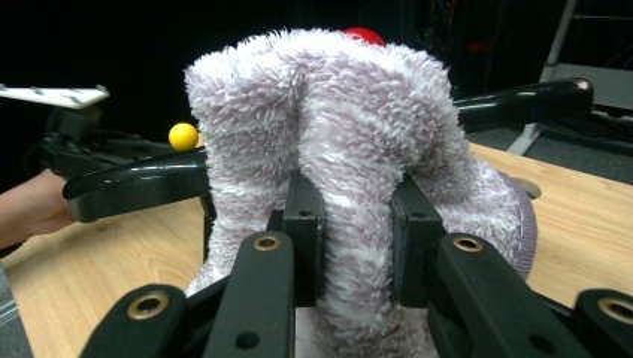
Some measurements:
camera to the point at x=387, y=126 distance pls
Give it in cm. Number only.
9.0
In this picture, how far from the camera is the point at x=360, y=237? Give it in cm. Number only.
8.4
What is the distance between the point at x=387, y=126 and the point at x=560, y=42, measured point to point? Give it in cm. Number only.
169.3
Is the point at x=463, y=272 further away from the camera than the point at x=347, y=152?
No
I'm wondering how far the point at x=463, y=272 is from the point at x=423, y=290. Give it in cm. Number only.
2.1
Please give distance of the point at x=347, y=152 from the point at x=242, y=20. Give it in cm. Number only.
139.9
Give me the depth of the point at x=242, y=20. Give it in cm. Number only.
130.0
distance from camera to the point at x=560, y=42? Give it in cm. Number only.
134.1
